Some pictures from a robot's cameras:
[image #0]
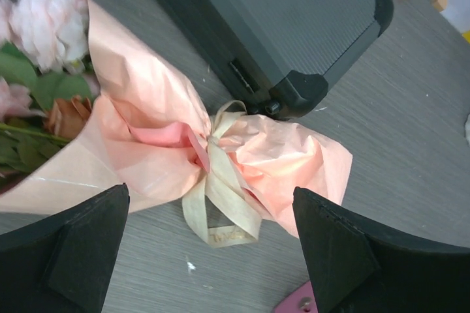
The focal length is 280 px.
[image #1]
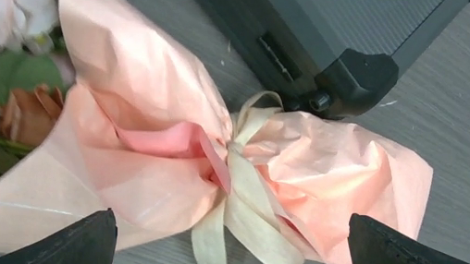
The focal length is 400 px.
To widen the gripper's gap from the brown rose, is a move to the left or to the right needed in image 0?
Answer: right
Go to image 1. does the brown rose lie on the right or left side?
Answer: left
